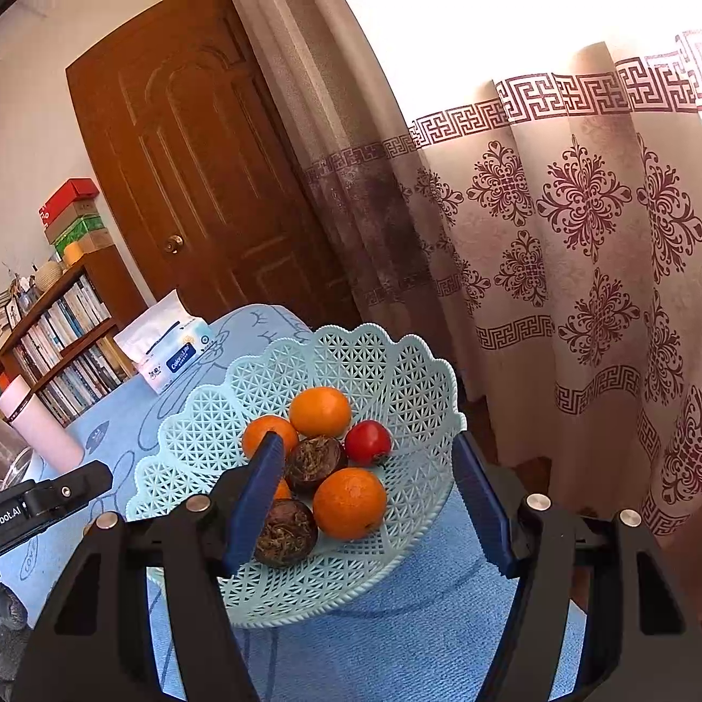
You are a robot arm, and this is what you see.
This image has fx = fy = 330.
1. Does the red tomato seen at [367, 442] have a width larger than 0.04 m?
No.
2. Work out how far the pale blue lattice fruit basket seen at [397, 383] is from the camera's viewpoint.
Approx. 0.220 m.
